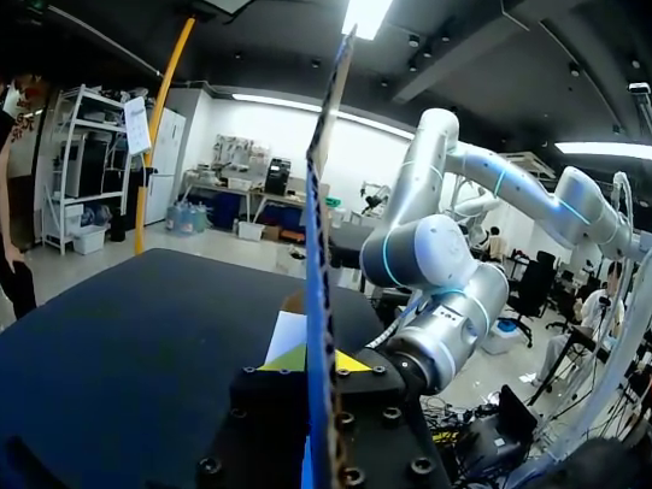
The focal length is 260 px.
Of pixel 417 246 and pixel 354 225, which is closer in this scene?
pixel 417 246

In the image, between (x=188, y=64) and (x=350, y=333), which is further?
(x=188, y=64)

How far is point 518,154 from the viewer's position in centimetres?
352.4

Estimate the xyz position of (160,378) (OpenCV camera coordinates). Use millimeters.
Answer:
(-212, 172, 243)

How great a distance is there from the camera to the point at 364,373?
3.15 inches

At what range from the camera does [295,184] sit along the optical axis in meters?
4.614

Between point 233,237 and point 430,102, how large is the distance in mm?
4475

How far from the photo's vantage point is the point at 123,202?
267.6 cm

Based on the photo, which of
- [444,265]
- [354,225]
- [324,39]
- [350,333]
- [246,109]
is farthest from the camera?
[246,109]

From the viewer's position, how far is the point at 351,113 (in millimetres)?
4401

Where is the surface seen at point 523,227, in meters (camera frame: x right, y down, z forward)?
(4.849, -0.475, 4.852)

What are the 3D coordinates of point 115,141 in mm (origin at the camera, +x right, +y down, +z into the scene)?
(-2903, -1482, 2413)

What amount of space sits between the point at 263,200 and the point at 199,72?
303.8 cm

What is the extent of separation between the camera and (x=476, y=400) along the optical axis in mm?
1290

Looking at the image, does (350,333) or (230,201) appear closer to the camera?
(350,333)

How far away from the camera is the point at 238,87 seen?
395.6cm

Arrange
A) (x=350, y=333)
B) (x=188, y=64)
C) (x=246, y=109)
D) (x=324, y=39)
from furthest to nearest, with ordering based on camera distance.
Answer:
(x=246, y=109) > (x=188, y=64) > (x=324, y=39) > (x=350, y=333)

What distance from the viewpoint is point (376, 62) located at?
3.276m

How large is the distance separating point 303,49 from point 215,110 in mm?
2239

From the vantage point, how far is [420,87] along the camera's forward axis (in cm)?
317.3

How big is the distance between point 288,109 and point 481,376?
17.060 ft

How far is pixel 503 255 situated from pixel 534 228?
137.5 cm

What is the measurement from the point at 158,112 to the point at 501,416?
1.878 meters
